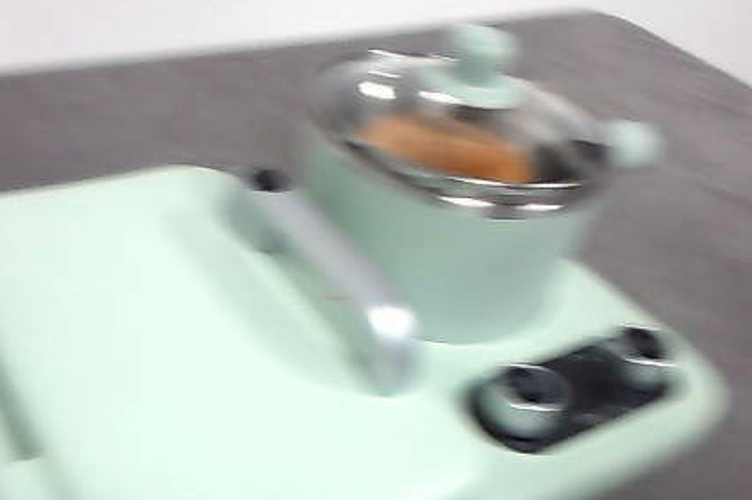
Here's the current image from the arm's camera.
Question: Using only one horizontal arrow key, which one, left or right, walks a crosshair from the knob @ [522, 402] onto the chrome handle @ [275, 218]?
Answer: Left

Question: To keep a tool well away from the chrome handle, on which side of the knob should it wait, right or left in the image?
Answer: Right

Question: Scanning the photo bottom row first and moving up, which gets encountered later, the chrome handle or the knob?
Answer: The chrome handle

